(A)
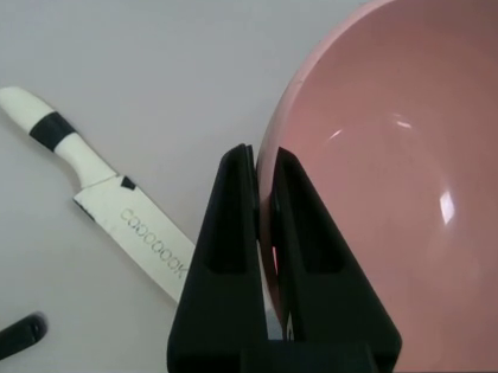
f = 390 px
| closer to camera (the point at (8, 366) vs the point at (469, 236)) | the point at (469, 236) |
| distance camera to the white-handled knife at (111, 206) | 30.7 cm |
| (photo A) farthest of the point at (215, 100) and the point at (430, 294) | the point at (215, 100) |
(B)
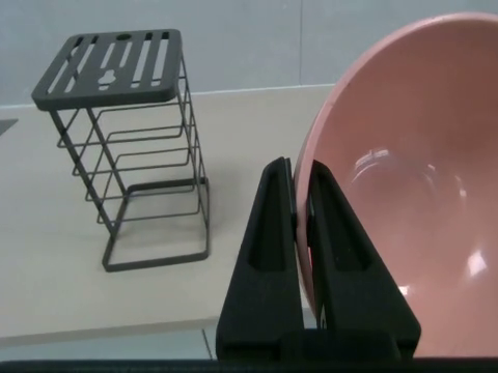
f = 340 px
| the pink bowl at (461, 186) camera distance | 15.6 cm |
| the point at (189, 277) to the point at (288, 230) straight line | 31.3 cm |
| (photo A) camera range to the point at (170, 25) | 41.5 cm |
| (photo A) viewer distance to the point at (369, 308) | 6.9 cm |
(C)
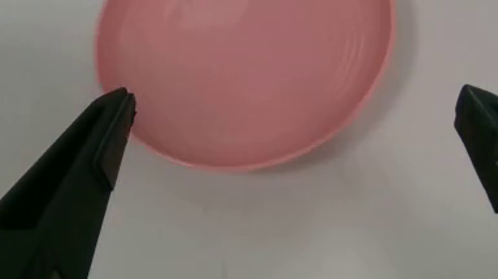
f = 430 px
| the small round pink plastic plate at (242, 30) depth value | 24.6 cm |
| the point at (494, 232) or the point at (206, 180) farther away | the point at (206, 180) |
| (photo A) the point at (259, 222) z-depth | 10.2 cm |
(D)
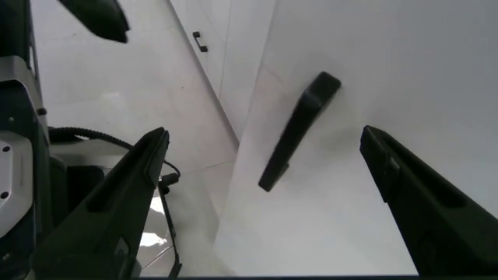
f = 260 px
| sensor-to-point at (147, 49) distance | 109.3 cm |
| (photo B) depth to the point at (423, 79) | 13.3 cm |
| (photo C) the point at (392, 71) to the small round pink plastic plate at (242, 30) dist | 8.9 cm |
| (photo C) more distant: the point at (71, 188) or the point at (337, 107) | the point at (337, 107) |
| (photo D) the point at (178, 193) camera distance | 78.2 cm |
